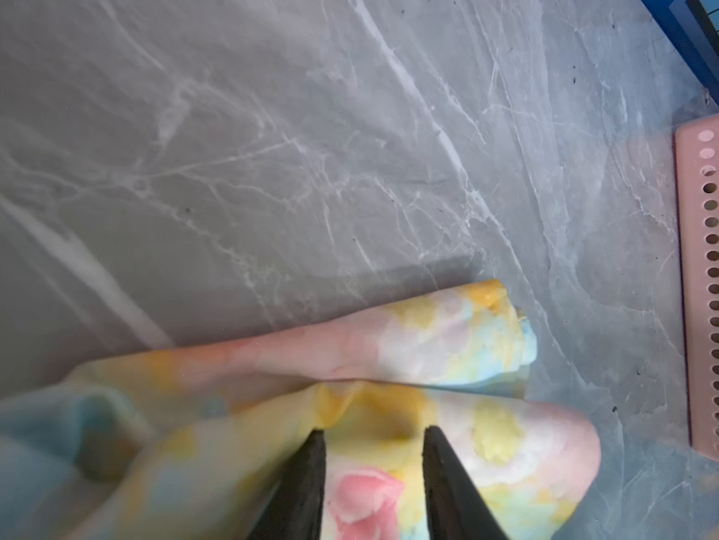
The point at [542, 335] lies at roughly 17 cm from the camera.
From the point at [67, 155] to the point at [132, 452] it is 7 cm.
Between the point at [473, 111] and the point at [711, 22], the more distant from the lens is the point at [711, 22].
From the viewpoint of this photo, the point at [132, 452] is 8 cm away.
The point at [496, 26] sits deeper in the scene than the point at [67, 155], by 8 cm.
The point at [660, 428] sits 27 cm from the camera.
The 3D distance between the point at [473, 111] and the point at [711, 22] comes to 40 cm.
